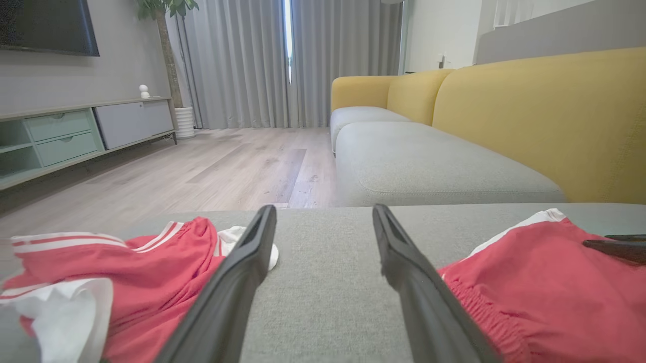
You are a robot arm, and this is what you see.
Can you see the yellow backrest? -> yes
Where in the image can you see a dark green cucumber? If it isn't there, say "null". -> null
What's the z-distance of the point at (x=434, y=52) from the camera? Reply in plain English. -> Roughly 224.2 cm from the viewpoint.
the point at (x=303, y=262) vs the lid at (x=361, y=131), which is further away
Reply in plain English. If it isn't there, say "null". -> null
